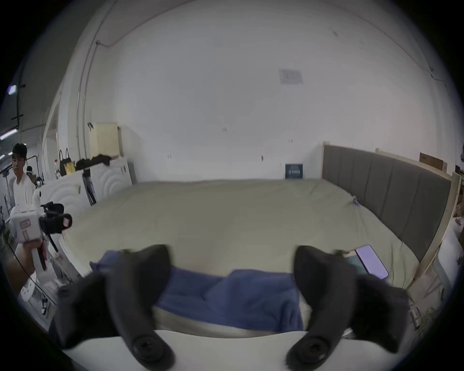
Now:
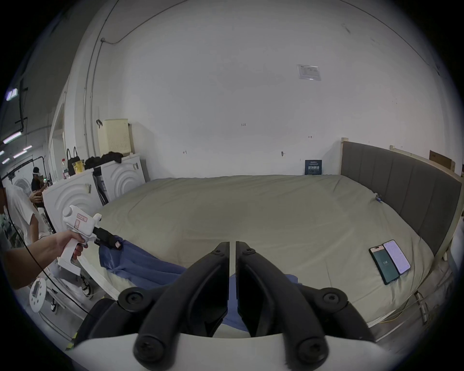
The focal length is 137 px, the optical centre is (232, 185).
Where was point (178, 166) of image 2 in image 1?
[164, 170]
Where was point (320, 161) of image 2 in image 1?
[300, 165]
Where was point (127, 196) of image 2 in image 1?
[113, 197]
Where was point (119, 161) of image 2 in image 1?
[107, 164]
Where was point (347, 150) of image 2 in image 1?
[328, 154]
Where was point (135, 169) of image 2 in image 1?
[122, 172]
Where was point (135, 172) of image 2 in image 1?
[123, 175]
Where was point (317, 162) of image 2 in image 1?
[298, 166]
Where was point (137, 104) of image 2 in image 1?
[127, 109]
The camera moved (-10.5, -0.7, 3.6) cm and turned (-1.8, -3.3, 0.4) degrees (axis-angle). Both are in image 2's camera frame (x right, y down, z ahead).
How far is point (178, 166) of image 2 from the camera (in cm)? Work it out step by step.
Same point in image 1: (164, 170)
Lens distortion: too large to triangulate
Estimated depth ~ 144.1 cm
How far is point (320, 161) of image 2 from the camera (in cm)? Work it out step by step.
Same point in image 1: (300, 165)
Lens distortion: too large to triangulate
Estimated depth ~ 111.4 cm
